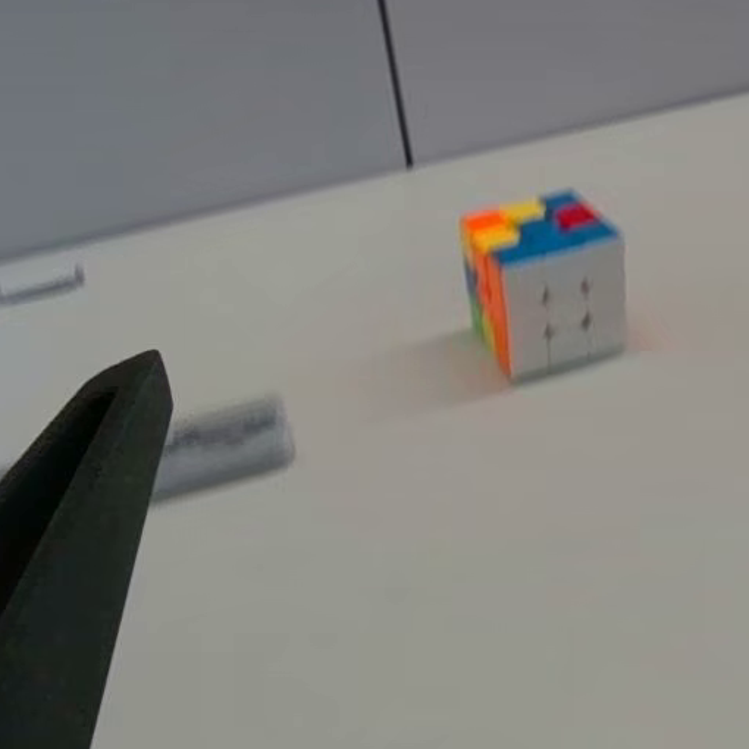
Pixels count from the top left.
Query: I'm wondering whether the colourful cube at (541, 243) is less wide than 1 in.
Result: nope
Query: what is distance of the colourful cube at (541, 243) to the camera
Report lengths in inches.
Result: approx. 16 in
